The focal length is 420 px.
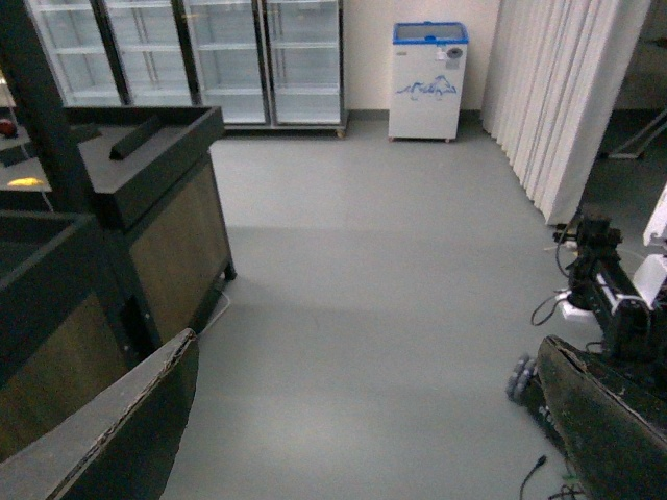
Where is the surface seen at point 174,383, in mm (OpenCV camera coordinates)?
(-33, 26, 85)

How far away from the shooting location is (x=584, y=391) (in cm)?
8.3

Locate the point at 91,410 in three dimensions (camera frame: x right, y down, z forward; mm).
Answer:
(-42, 27, 71)

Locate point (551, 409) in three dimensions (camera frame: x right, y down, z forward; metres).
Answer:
(0.050, 0.036, 0.095)

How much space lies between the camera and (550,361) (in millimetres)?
95

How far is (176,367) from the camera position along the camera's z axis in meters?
0.09

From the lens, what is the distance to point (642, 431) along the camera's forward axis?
70 millimetres

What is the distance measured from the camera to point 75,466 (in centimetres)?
6.0

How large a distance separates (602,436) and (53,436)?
3.84 inches

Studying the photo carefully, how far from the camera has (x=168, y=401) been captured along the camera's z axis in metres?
0.08

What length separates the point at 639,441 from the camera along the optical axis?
0.07 m

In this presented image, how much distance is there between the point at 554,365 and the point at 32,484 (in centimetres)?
9.8

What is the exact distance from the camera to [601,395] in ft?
0.26

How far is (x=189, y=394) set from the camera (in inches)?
3.65
